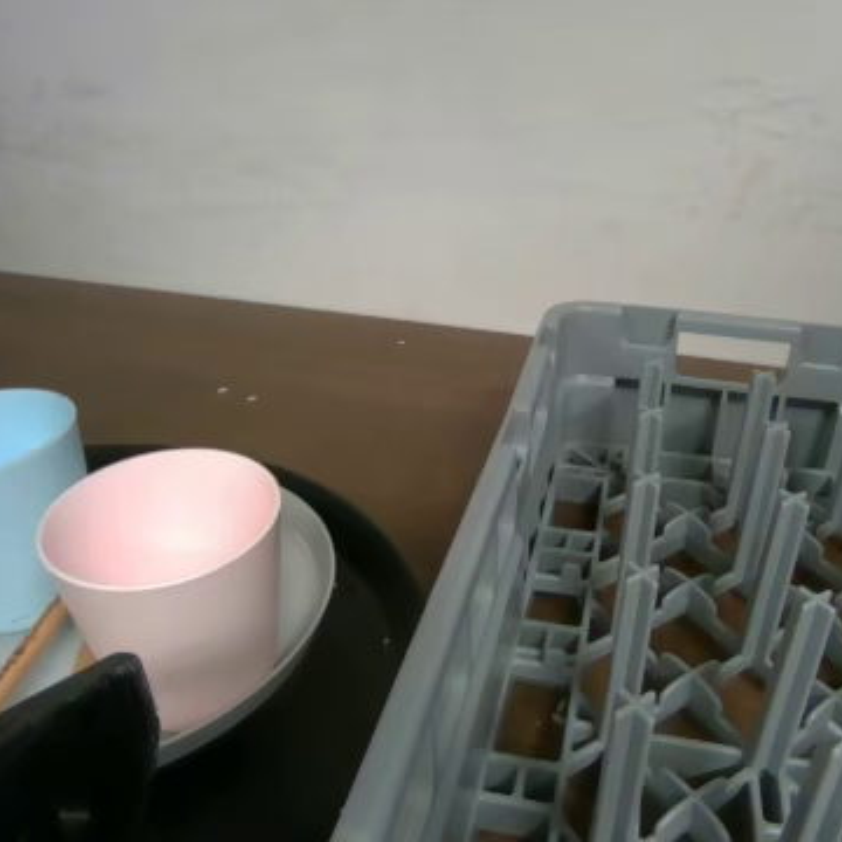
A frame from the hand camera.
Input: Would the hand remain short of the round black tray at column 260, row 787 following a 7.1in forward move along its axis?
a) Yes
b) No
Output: b) No
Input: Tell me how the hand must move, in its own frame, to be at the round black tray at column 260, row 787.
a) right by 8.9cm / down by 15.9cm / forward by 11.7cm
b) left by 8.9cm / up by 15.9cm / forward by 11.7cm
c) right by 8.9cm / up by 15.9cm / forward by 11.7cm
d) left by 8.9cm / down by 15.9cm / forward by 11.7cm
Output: d) left by 8.9cm / down by 15.9cm / forward by 11.7cm
